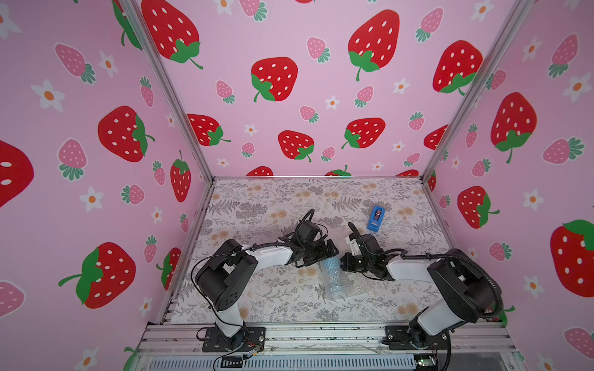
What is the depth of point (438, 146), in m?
1.12
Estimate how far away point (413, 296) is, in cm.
84.6
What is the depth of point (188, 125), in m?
1.01
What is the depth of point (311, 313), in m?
0.81
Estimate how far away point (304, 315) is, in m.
0.81
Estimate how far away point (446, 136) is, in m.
1.05
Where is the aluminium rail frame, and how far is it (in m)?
(298, 338), 0.770 m
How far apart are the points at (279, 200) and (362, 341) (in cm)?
69.0
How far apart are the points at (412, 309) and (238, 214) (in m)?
0.83
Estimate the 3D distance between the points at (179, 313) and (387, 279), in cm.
73.1
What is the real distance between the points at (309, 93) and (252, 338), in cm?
93.7
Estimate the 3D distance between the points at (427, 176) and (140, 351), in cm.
146.0
